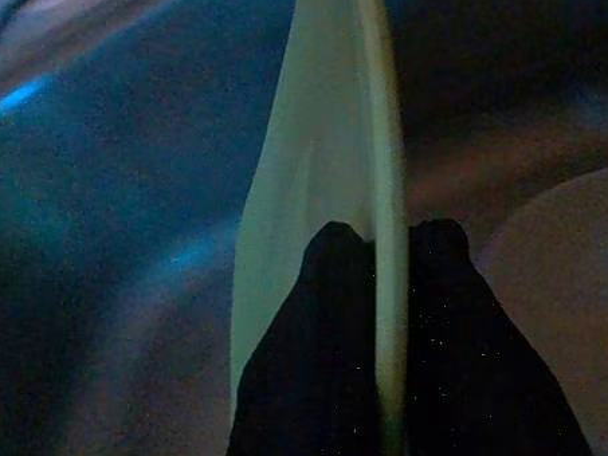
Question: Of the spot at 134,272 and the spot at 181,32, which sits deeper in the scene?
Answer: The spot at 134,272, it's more distant.

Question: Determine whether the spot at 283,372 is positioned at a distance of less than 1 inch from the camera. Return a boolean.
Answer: False

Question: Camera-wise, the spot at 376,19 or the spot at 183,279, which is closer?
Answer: the spot at 376,19

